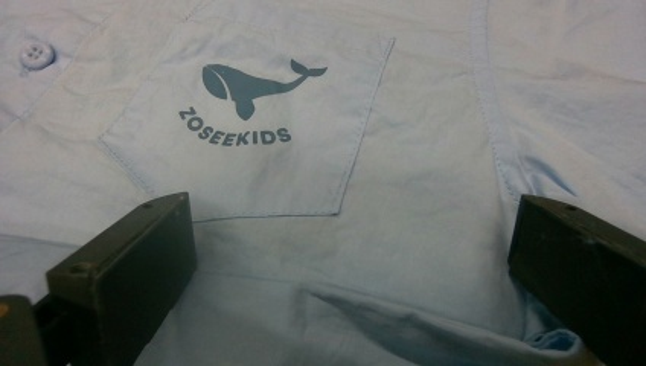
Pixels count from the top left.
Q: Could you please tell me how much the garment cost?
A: Sorry, I can't tell its price from the photo.
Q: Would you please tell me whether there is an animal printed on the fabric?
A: Yes, there is.
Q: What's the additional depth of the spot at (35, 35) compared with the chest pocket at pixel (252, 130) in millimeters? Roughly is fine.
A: 23
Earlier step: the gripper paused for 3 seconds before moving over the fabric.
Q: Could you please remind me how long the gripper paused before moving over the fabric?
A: 3 seconds.
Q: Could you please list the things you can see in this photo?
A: A light blue garment with a printed pocket and a button, and dark gripper fingers.
